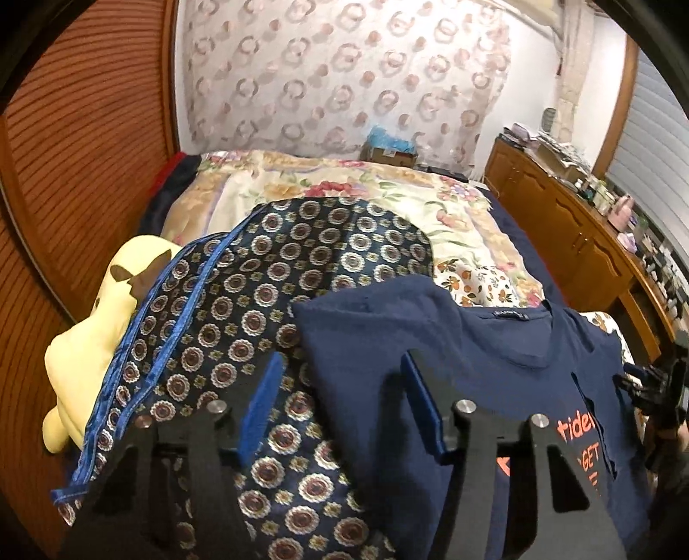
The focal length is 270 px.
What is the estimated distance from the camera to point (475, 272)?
0.693 metres

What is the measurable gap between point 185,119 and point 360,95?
48.54 inches

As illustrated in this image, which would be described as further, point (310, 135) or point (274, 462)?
point (310, 135)

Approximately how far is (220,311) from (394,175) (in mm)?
1127

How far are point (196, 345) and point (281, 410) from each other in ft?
0.217

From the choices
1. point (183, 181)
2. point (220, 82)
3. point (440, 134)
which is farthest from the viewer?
point (440, 134)

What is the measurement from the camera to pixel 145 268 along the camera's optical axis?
303mm

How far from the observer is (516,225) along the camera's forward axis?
1028mm

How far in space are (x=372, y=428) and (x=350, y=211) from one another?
0.158m

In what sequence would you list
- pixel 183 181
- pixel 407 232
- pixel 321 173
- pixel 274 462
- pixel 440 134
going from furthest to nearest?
1. pixel 440 134
2. pixel 321 173
3. pixel 183 181
4. pixel 407 232
5. pixel 274 462

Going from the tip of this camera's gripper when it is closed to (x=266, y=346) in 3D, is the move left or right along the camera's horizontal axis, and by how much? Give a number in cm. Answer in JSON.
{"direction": "left", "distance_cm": 4.2}

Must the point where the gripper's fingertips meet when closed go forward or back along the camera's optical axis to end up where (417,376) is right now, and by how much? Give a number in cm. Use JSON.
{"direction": "back", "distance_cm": 4.0}

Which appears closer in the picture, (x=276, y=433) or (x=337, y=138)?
(x=276, y=433)

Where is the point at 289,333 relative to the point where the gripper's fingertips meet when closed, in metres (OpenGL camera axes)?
(-0.030, 0.008, -0.016)

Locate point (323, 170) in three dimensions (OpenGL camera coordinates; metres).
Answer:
(-0.079, 0.493, -1.053)

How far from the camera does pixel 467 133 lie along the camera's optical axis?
5.141ft

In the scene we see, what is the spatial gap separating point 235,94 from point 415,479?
77.35 inches

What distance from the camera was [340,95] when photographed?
1.409 metres

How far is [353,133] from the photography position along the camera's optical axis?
161.8 centimetres

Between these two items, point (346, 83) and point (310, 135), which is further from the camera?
point (310, 135)

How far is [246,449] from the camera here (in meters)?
0.062

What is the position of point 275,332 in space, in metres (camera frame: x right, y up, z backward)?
(-0.038, -0.026, -0.147)

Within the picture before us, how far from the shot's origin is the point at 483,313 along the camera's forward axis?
27.4cm

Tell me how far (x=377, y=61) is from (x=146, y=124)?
142.9 cm

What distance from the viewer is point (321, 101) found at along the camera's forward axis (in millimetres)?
1430

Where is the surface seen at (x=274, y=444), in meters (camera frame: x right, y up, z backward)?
(-0.032, -0.075, -0.107)

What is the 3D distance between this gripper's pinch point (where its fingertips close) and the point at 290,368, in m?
0.029
